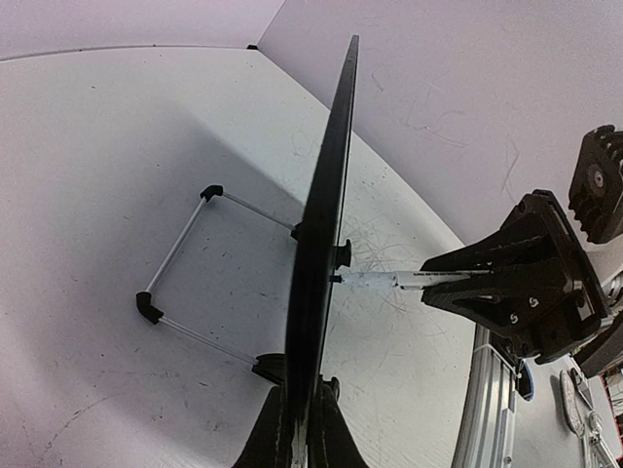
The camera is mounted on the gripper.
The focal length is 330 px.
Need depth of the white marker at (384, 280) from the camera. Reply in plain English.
Close to 166 mm.

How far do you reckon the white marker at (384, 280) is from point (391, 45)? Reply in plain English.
Estimated: 620 mm.

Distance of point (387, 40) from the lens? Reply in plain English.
I'd say 606 mm.

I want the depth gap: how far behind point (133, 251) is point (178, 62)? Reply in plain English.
Close to 238 mm.

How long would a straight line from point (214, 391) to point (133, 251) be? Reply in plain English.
I get 130 mm.

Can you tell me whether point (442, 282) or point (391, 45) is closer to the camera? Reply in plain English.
Point (442, 282) is in front.

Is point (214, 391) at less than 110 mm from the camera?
No.

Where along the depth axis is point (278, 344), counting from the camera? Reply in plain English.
272 mm or so.

